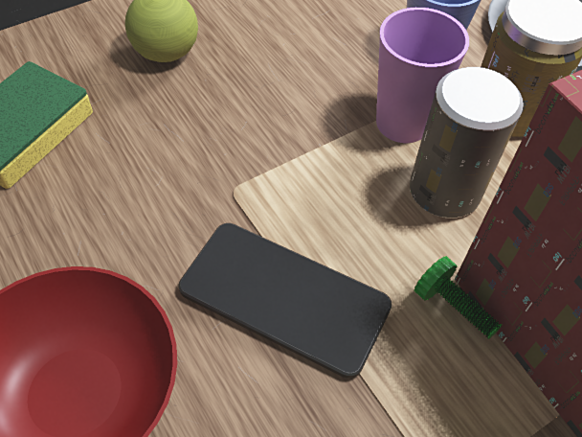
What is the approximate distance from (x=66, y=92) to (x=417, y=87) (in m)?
0.323

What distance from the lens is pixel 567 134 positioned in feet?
1.154

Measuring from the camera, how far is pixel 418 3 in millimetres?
611

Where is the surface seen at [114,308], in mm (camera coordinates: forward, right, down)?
(484, -133, 68)

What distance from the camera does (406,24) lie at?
0.570m

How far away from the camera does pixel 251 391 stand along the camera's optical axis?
0.474 meters

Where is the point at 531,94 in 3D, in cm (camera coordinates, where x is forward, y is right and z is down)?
(56.9, 21.5, -11.1)

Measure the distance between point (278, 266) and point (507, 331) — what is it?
0.610ft

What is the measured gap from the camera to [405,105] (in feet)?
1.861

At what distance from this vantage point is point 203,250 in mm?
530

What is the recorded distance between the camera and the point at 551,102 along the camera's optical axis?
35.3 cm

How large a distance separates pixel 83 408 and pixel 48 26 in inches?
17.14

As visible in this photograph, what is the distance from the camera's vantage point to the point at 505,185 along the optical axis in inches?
16.47

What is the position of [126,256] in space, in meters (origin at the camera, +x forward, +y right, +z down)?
(0.537, -0.138, 0.032)

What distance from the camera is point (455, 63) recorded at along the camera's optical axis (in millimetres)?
528

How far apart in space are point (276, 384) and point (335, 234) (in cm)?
14.2
